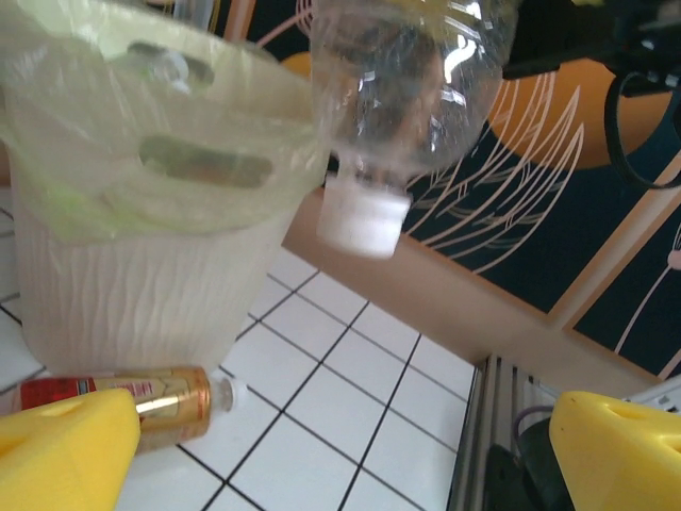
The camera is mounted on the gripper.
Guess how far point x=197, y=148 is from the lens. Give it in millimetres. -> 265
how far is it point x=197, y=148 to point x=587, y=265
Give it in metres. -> 0.596
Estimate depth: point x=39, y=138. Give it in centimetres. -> 24.2
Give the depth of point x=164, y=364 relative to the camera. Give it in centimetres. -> 38.9
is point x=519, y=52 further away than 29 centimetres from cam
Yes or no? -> no
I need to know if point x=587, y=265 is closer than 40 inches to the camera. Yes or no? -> yes
